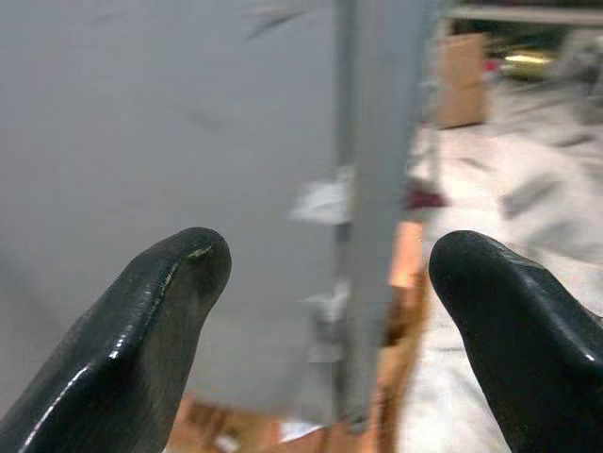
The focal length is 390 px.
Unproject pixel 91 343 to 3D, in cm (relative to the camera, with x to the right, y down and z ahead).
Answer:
(-3.2, 1.8, 5.8)

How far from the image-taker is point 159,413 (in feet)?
0.22

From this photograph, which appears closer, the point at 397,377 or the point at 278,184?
the point at 278,184

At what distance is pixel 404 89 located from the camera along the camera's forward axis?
0.22 metres

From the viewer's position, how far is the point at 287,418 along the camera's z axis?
600 mm

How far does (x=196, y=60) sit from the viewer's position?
23.1 centimetres

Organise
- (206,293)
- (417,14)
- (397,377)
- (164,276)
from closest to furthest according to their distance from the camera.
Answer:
(164,276), (206,293), (417,14), (397,377)

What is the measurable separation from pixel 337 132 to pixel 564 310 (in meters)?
0.19

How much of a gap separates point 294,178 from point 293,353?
0.25m

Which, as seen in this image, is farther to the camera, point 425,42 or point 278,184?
point 278,184

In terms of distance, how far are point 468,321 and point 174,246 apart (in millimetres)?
67

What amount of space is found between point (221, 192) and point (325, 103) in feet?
0.37

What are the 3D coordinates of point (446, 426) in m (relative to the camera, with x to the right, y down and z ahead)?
(0.288, 0.409, 0.785)

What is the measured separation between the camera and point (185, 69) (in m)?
0.24

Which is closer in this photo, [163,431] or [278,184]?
[163,431]

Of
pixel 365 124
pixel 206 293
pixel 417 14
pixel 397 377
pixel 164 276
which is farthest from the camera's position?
pixel 397 377

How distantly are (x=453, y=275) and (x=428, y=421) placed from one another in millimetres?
835

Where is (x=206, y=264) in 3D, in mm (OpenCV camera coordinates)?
(-22, 9, 87)

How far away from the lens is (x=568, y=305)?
6.4 centimetres

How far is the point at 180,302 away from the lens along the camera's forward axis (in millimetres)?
73

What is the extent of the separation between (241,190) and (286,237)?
0.05 metres

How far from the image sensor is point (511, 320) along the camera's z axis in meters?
0.07

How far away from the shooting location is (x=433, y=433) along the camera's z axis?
0.78 meters
